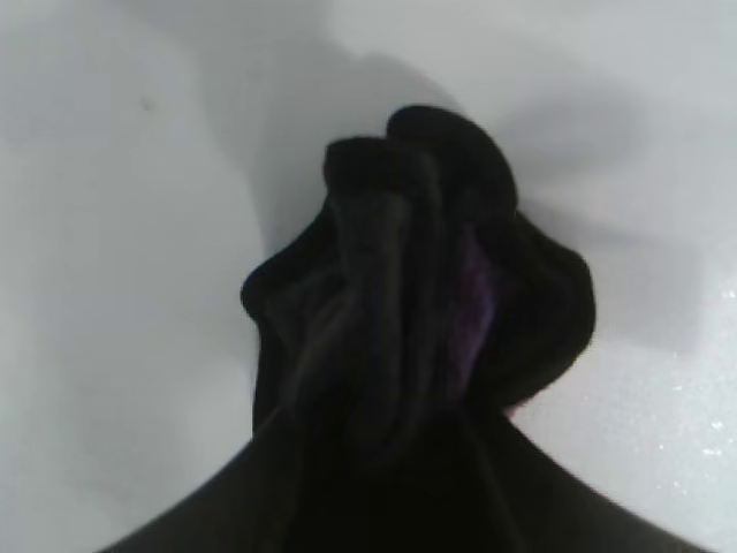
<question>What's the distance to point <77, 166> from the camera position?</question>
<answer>about 15.3 cm</answer>
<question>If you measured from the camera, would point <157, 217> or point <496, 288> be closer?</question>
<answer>point <496, 288></answer>
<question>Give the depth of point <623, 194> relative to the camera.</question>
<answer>about 12.9 cm</answer>
